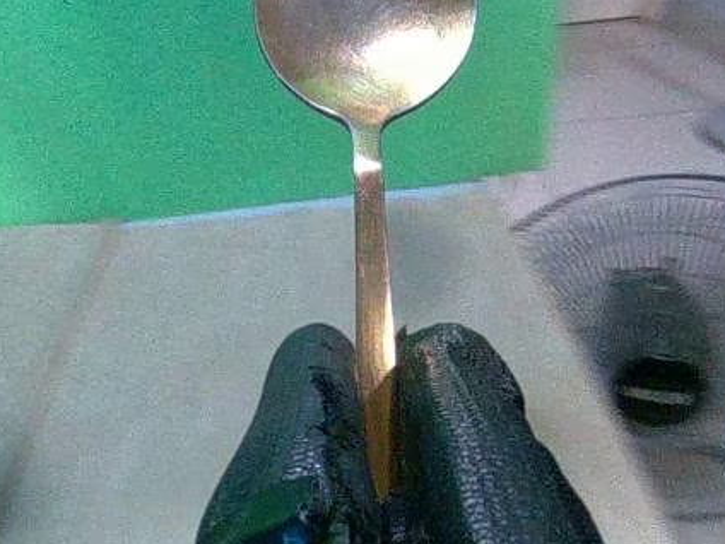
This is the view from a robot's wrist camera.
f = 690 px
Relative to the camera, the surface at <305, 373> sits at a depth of 8.1 cm.
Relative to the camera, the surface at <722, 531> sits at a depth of 84.1 cm.
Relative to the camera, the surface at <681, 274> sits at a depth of 85.3 cm.
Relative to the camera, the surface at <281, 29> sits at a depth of 12.9 cm.
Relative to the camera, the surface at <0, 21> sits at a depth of 32.9 cm.
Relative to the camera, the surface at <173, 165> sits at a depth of 37.9 cm.
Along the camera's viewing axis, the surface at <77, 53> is 34.1 cm out.
